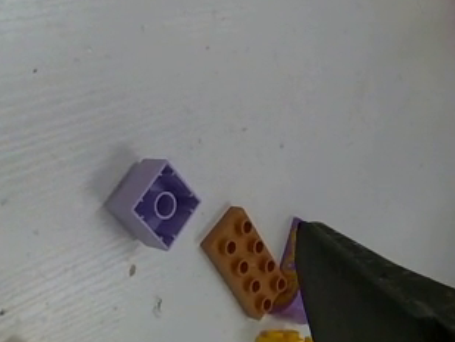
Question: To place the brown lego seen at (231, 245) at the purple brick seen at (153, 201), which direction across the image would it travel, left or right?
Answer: Left.

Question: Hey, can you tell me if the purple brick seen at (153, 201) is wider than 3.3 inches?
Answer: No.

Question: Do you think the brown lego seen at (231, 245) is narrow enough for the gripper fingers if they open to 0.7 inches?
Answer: No.

